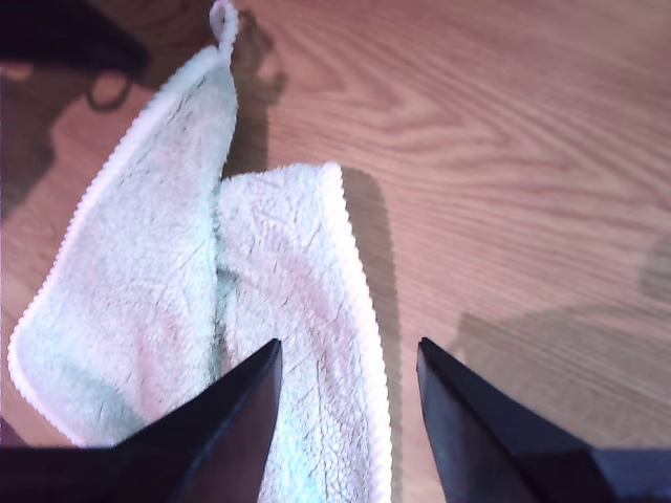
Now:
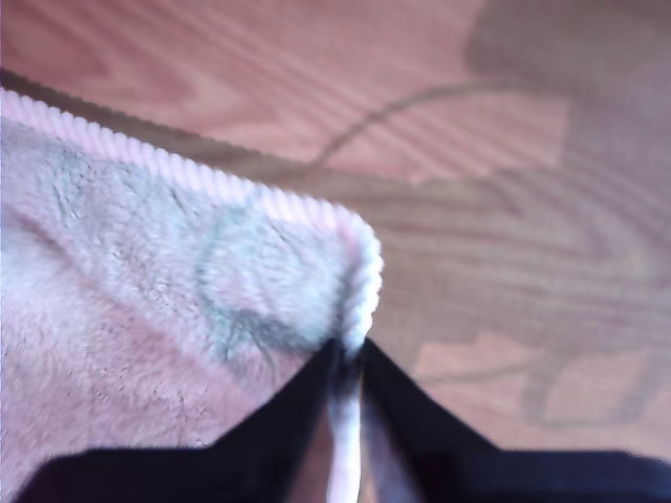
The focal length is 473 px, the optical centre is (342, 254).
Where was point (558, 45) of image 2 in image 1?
out of view
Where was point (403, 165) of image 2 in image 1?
[563, 162]
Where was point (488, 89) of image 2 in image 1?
[643, 110]
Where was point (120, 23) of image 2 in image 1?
[360, 58]
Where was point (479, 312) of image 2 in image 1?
[628, 296]
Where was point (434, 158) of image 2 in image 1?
[592, 159]
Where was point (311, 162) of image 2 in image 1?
[484, 156]
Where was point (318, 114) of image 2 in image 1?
[495, 121]
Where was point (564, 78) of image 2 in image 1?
out of view
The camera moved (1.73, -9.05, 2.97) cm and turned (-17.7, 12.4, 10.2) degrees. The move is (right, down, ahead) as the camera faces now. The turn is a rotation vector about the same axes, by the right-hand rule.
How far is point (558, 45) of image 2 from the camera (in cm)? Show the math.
Same point in image 1: out of view, so can't triangulate
Estimated depth ≈ 17.3 cm
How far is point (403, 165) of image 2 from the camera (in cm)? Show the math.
Same point in image 1: (563, 162)
Lens distortion: small
With the camera's turn undone = (563, 162) rotated by (17.7, -12.4, -10.2) degrees = (434, -24)
Parallax in y = -24 - 165 = -189 px
Pixels from centre = -24 - 254 = -278 px
Depth = (focal length · move down - pixels from centre · move ahead) / parallax = (473 · (-9.05) - (-278) · 2.97) / (-189) = (-4280.65 - (-825.66)) / (-189) = -3454.99 / (-189) = 18.3 cm
